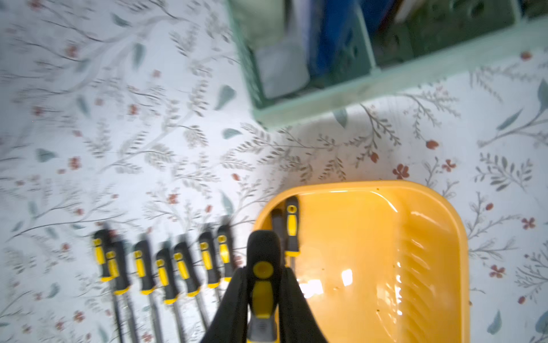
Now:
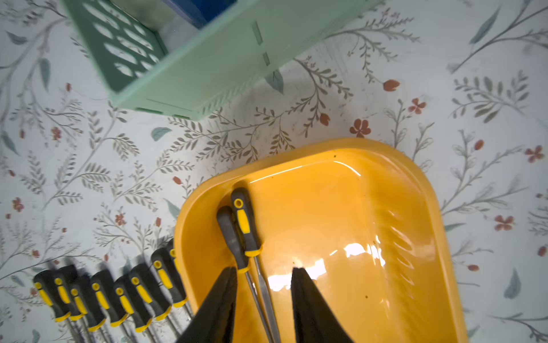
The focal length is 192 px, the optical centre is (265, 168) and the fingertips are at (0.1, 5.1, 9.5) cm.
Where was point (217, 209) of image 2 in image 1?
[272, 209]
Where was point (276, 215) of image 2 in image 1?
[317, 225]
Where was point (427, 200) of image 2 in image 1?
[460, 242]
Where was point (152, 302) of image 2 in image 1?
[188, 279]
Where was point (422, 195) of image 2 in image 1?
[457, 237]
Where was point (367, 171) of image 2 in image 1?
[402, 207]
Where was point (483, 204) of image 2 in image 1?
[484, 253]
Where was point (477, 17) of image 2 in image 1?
[505, 111]
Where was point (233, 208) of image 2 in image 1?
[284, 212]
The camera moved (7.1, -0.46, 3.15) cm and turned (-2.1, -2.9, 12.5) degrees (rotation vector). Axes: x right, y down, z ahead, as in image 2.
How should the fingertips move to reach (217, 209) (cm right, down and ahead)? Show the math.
Same point in image 1: (272, 209)
Lens distortion: small
Without the rotation = (272, 209) rotated by (2.1, 2.9, -12.5) degrees = (290, 198)
Parallax in x = 290 - 217 = 73 px
Pixels from centre = 290 - 265 = 25 px
Depth = (focal length * move right - pixels from centre * move ahead) / parallax = (192 * 7.1 - 25 * 3.15) / 73 = (1363.2 - 78.75) / 73 = 1284.45 / 73 = 17.6 cm
Right of the camera ≈ -4.4 cm
Down from the camera ≈ 3.5 cm
Offset = (right, down, depth) - fingertips = (-4.4, 3.5, 17.6) - (0.1, 5.1, 9.5) = (-4.5, -1.6, 8.1) cm
Between the fingers? no
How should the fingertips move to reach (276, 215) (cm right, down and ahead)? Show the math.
Same point in image 1: (317, 225)
Lens distortion: small
Without the rotation = (317, 225) rotated by (2.1, 2.9, -12.5) degrees = (337, 205)
Parallax in x = 337 - 276 = 61 px
Pixels from centre = 337 - 265 = 72 px
Depth = (focal length * move right - pixels from centre * move ahead) / parallax = (192 * 7.1 - 72 * 3.15) / 61 = (1363.2 - 226.8) / 61 = 1136.4 / 61 = 18.6 cm
Right of the camera ≈ 1.1 cm
Down from the camera ≈ 4.2 cm
Offset = (right, down, depth) - fingertips = (1.1, 4.2, 18.6) - (0.1, 5.1, 9.5) = (1.0, -0.9, 9.1) cm
Between the fingers? no
